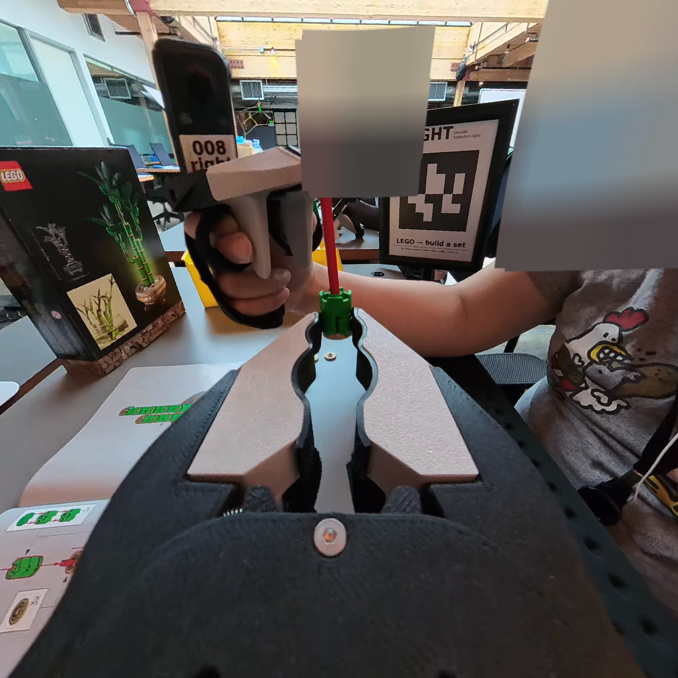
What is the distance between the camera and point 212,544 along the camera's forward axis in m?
0.049

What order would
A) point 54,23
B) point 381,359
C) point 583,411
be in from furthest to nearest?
point 54,23, point 583,411, point 381,359

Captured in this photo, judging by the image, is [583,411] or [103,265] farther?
[103,265]

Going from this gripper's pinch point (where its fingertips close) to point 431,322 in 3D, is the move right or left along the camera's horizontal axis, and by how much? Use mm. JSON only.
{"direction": "right", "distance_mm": 116}

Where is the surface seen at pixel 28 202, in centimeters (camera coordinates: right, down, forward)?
(-32.1, -14.1, 29.4)

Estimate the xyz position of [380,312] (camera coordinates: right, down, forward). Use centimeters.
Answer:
(4.9, -3.2, 33.9)

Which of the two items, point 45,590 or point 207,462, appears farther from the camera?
point 45,590

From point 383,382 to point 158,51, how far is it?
0.242m

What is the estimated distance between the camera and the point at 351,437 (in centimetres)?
30.9

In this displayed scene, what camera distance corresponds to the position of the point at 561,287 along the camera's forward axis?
1.048ft

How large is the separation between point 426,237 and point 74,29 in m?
7.445

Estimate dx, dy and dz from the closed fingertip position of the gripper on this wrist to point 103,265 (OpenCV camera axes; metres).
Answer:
(-0.311, -0.083, 0.224)

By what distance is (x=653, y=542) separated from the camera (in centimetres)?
22.7

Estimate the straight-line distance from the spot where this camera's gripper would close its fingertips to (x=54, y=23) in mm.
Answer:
7504

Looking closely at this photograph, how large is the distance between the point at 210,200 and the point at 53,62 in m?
7.241

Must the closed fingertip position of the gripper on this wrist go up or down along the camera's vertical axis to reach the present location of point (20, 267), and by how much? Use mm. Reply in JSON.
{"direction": "up", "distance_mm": 63}

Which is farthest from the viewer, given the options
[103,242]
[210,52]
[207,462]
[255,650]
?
[103,242]

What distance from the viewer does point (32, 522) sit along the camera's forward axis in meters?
0.224

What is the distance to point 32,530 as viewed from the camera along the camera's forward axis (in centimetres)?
21.9

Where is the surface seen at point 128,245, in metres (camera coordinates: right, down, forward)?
(-0.306, -0.135, 0.413)

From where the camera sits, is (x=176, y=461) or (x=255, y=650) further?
(x=176, y=461)

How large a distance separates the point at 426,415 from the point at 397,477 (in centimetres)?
1.9

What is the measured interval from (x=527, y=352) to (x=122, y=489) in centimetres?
196.2

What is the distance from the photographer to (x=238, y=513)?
0.062m

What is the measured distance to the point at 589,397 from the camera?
287 mm

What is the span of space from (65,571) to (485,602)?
296mm

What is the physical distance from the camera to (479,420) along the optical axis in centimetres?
7.7
